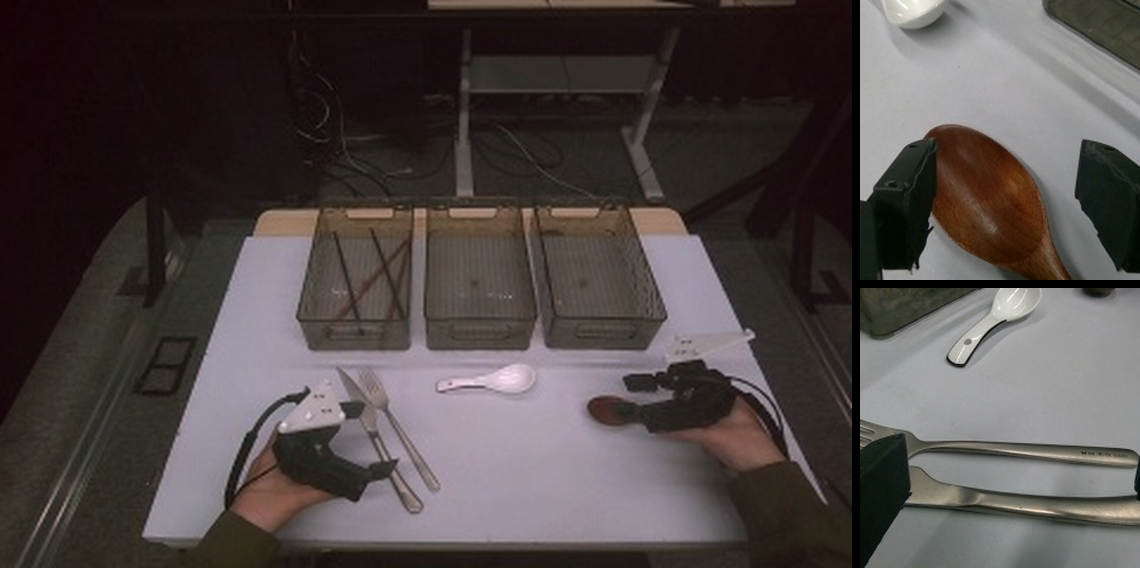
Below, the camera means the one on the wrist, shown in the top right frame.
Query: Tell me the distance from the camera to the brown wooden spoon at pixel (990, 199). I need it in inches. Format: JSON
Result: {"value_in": 4.7}
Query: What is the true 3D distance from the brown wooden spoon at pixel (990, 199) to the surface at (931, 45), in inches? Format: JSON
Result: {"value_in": 4.4}
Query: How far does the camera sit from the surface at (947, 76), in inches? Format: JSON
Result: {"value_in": 6.5}
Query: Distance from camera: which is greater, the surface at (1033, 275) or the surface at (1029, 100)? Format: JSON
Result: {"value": "surface at (1029, 100)"}
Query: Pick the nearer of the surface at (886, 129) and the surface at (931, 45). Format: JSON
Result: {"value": "surface at (886, 129)"}
